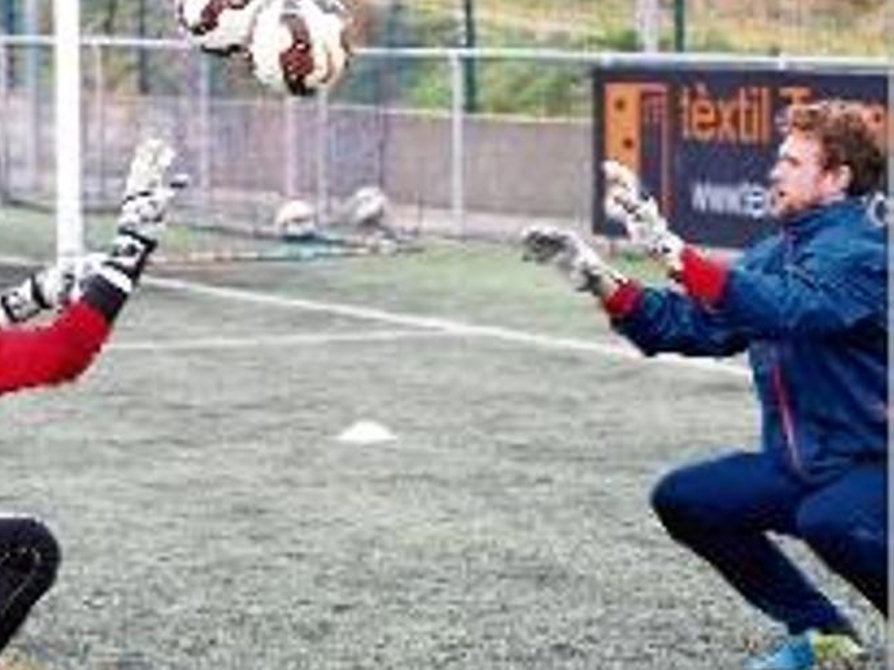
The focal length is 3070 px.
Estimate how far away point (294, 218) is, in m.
22.06
